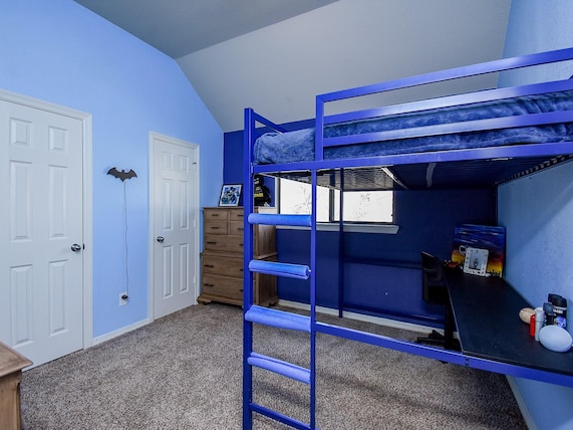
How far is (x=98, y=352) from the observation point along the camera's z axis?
2.45 meters

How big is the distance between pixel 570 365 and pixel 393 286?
2.17 m

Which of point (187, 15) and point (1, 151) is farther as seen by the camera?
point (187, 15)

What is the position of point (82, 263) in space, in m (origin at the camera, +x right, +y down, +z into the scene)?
(-1.85, 0.44, 2.50)

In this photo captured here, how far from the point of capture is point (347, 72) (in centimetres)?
299

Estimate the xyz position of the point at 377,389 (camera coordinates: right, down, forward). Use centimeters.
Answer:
(64, 124, 204)

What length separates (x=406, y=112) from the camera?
118 cm

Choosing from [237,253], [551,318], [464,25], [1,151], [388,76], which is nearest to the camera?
[551,318]

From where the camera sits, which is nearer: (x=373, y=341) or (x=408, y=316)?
(x=373, y=341)

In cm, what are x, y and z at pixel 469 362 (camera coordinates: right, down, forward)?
(68, 55, 109)

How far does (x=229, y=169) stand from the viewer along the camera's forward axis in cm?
417

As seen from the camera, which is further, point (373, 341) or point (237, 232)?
point (237, 232)

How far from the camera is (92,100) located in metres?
2.57

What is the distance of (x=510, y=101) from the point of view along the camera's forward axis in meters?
1.06

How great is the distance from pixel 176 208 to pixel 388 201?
2.54 metres

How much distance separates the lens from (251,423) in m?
1.57

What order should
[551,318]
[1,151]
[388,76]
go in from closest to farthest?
[551,318] < [1,151] < [388,76]

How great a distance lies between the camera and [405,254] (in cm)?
314

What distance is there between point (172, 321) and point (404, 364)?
2389mm

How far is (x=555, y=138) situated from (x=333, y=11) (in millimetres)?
2234

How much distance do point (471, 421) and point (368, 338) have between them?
1103mm

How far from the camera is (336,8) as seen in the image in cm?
252

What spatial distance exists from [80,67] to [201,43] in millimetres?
1243
